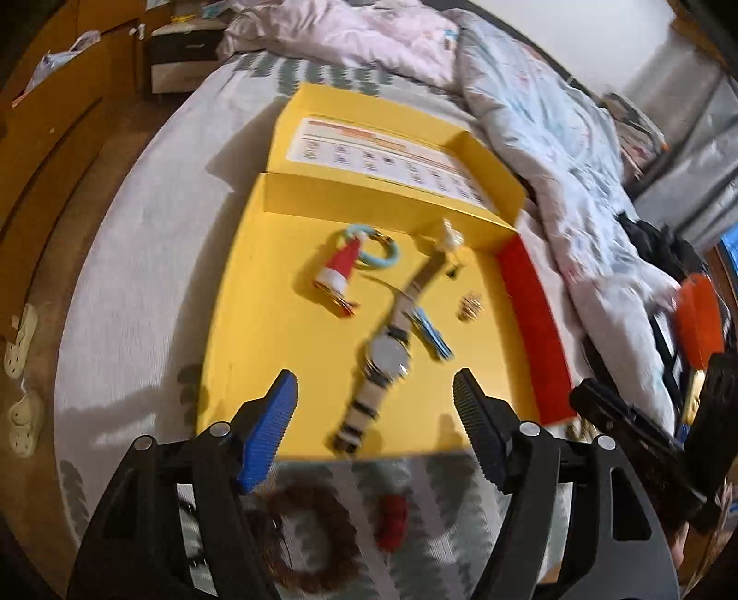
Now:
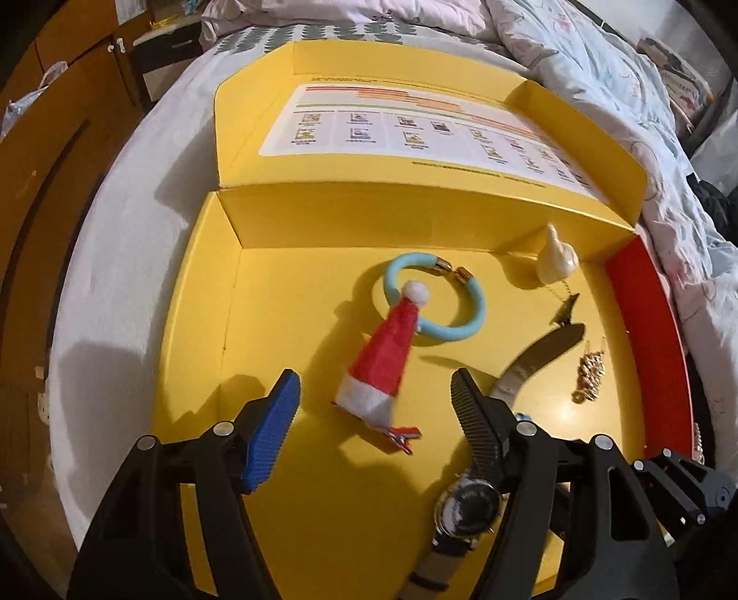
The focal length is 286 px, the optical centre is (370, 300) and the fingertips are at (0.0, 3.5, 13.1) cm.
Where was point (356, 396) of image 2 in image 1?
[327, 274]
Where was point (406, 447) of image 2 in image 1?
[350, 310]
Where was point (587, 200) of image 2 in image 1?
[477, 208]
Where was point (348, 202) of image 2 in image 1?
[330, 192]
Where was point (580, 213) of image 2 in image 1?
[468, 213]
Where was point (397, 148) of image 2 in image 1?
[360, 169]
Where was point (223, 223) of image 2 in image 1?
[262, 193]
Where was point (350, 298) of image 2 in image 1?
[324, 243]
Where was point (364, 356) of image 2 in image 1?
[332, 260]
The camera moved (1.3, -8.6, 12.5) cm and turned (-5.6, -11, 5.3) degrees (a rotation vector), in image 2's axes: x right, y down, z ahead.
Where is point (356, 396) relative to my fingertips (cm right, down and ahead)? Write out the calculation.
In image 1: (327, 274)
Lens distortion: small
With the camera's turn undone = (327, 274) rotated by (5.6, 11, -5.3) degrees = (378, 247)
Shift in y = 247 − 396 = -149 px
Pixels from centre = 247 − 300 = -53 px
Depth = (focal length × move down − pixels from centre × move ahead) / shift = (286 × (-8.6) − (-53) × 12.5) / (-149) = (-2459.6 − (-662.5)) / (-149) = -1797.1 / (-149) = 12.1 cm
Right of the camera = (x − centre x) × depth / focal length = (356 − 370) × 12.1 / 286 = -0.6 cm
Down from the camera = (y − centre y) × depth / focal length = (396 − 300) × 12.1 / 286 = 4.1 cm
From the fingertips = (right, down, depth) − fingertips = (-0.6, 4.1, 12.1) − (0.0, 3.5, 13.1) = (-0.6, 0.6, -1.0) cm
Between the fingers? yes
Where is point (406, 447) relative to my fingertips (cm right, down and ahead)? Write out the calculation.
In image 1: (350, 310)
Lens distortion: too large to triangulate
Depth ≈ 12.3 cm
Right of the camera ≈ 1.7 cm
Down from the camera ≈ 7.0 cm
From the fingertips = (right, down, depth) − fingertips = (1.7, 7.0, 12.3) − (0.0, 3.5, 13.1) = (1.7, 3.5, -0.8) cm
Between the fingers? no
